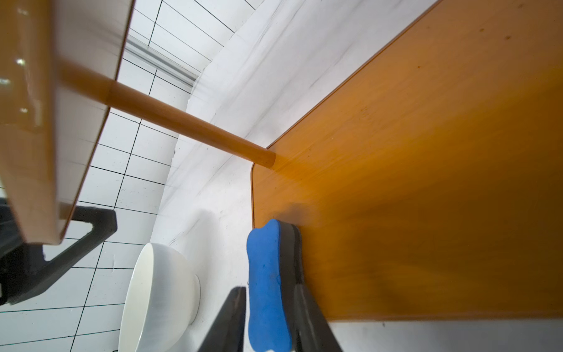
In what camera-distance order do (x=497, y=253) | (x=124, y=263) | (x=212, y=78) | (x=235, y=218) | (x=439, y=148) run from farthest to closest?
(x=124, y=263), (x=212, y=78), (x=235, y=218), (x=439, y=148), (x=497, y=253)

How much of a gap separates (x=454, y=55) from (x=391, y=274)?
4.23 inches

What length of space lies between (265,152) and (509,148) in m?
0.148

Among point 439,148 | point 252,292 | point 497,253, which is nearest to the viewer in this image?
point 497,253

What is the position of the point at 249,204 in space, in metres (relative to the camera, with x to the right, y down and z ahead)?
(-0.036, 0.028, 0.225)

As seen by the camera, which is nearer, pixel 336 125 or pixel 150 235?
pixel 336 125

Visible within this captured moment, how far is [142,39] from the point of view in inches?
20.96

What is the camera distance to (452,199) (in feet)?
0.317

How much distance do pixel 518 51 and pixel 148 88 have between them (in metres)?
0.706

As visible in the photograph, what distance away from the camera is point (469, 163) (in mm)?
96

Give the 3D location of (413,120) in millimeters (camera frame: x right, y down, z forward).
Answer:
(70, -27, 117)

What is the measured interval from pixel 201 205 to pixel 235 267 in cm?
14.6

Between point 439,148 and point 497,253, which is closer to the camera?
point 497,253

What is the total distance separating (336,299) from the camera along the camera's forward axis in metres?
0.122

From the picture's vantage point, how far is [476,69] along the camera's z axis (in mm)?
103

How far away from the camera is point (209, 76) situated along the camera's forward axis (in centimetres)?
50.0

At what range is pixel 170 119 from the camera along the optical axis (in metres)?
0.139

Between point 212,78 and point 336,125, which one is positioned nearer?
point 336,125

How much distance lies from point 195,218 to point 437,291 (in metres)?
0.315

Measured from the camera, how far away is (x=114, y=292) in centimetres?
51.1

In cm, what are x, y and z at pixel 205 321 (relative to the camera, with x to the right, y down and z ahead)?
(-8.5, 15.0, 22.7)

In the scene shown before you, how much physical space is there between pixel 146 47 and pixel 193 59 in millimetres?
129

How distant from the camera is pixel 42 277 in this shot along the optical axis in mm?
129
